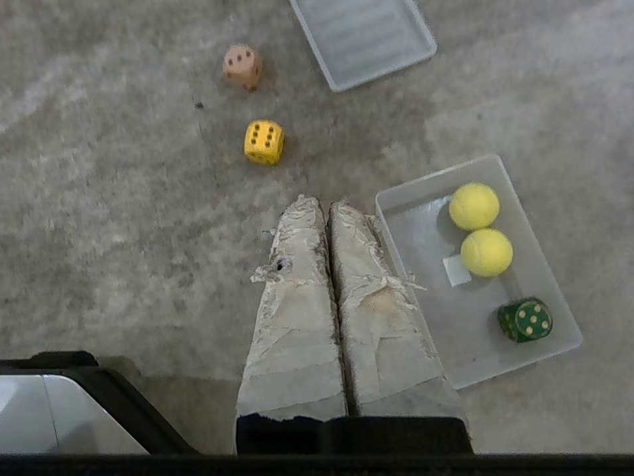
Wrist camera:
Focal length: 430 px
Operator: please estimate depth for the surface at column 211, row 147
(in inches) Digits only.
Robot: 26.5
Operator: What's the depth of the surface at column 191, row 115 in this frame (inches)? Digits only.
Robot: 26.9
Operator: Say whether the surface at column 456, row 340 is located less than 11 in from the camera that shot this. (yes/no)
Robot: no
Operator: How far is the surface at column 502, row 40 from me, looking through this camera (inches)? Digits only.
Robot: 28.1
Operator: How far from the camera would you say the surface at column 142, row 295 is (inches)? Digits only.
Robot: 24.7
Operator: What's the z-distance of the surface at column 167, row 212 from the camera (inches)? Digits only.
Robot: 25.6
Operator: Tell me how far it is between the surface at column 376, row 39 and the surface at column 142, row 295. (in inches) Digits only.
Robot: 21.9
Operator: What's the z-distance of the surface at column 376, row 39 from the camera (inches)? Digits only.
Robot: 27.9
